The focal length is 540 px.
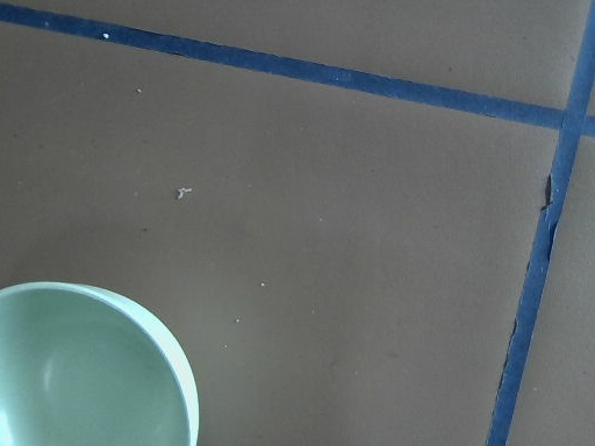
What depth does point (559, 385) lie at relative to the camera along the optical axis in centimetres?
27.5

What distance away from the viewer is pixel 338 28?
0.909 feet

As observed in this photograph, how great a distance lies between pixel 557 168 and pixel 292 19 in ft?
0.515

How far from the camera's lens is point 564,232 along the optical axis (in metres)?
0.269

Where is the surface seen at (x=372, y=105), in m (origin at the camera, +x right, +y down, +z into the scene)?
(0.039, -0.062, 0.278)

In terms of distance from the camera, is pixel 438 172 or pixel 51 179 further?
pixel 51 179

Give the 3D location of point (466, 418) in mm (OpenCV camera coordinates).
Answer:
(89, 103, 282)

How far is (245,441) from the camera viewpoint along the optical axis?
30.0 centimetres

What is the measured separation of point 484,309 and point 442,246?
0.129ft

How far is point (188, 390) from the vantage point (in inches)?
10.29

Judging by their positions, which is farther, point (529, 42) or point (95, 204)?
point (95, 204)

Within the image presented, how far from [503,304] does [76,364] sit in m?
0.229

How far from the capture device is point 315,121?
28.2 centimetres

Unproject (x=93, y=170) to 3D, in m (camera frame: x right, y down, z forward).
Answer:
(-0.112, -0.029, 0.300)

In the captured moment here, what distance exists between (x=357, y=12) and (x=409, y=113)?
5.9 centimetres

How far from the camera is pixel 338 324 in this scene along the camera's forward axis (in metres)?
0.288

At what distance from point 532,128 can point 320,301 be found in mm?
142

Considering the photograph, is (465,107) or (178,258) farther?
(178,258)

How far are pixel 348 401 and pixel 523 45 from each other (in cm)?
20.7

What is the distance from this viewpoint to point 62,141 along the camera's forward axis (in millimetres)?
301

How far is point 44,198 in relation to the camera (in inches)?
11.98
